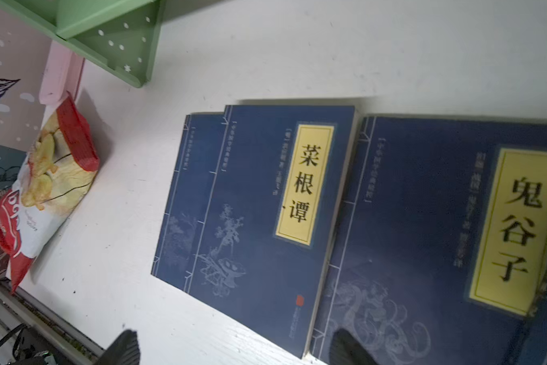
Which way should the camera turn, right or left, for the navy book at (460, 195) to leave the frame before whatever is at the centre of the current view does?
left
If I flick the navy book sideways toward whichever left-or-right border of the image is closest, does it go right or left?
right
